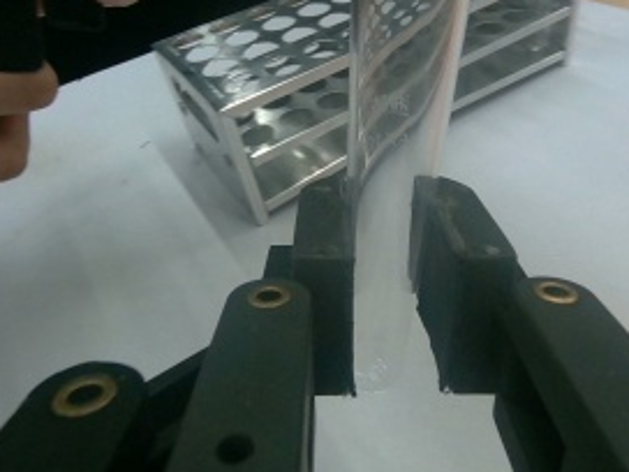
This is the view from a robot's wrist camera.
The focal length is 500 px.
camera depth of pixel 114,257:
27.9 cm
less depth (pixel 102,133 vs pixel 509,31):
Pixel 509,31
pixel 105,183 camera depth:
33.1 cm
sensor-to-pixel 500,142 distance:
28.9 cm
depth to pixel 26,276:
28.2 cm
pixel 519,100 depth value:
31.5 cm
